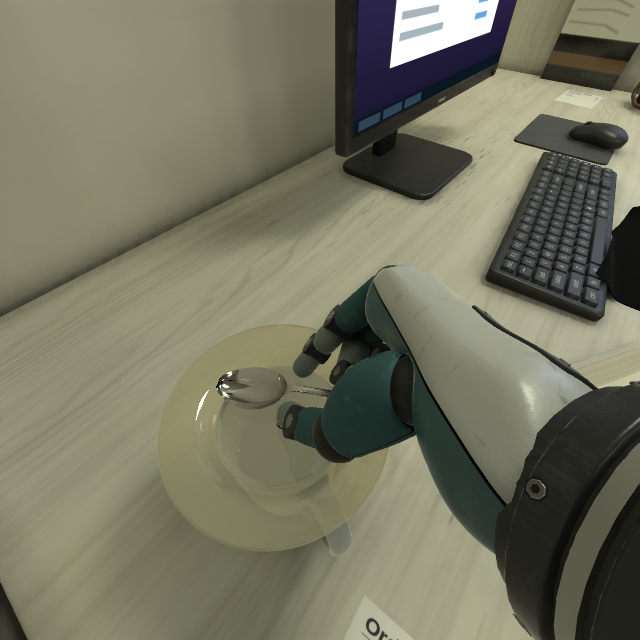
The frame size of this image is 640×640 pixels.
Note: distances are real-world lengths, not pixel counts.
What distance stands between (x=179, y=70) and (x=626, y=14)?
1.26 m

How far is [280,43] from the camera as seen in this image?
0.49 m

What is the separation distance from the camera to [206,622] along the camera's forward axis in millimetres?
208

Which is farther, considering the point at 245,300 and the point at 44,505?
the point at 245,300

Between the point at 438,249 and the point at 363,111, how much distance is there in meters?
0.21

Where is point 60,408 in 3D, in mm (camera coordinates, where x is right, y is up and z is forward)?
(-243, -83, 299)

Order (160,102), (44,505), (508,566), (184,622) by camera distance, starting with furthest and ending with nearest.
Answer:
(160,102) → (44,505) → (184,622) → (508,566)

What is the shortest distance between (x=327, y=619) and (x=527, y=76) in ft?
4.99

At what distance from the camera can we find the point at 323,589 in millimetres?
220

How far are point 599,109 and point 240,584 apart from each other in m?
1.30

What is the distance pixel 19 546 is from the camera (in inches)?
9.13

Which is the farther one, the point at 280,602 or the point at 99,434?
the point at 99,434

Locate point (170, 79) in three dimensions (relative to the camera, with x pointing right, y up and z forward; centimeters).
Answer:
(-18.5, 29.7, 39.5)

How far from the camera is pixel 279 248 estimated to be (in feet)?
1.51

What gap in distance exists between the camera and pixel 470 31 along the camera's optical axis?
0.51 metres

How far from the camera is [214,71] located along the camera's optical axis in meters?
0.43

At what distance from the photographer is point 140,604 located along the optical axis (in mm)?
213

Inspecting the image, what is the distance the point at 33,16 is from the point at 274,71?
30.9 cm

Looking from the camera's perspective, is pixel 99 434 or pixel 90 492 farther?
pixel 99 434

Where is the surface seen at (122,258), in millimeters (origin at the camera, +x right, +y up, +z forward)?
(-271, 84, 439)

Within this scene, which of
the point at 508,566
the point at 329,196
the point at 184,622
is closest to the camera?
the point at 508,566

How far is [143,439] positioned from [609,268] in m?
0.58

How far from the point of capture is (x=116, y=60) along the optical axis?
1.134 ft
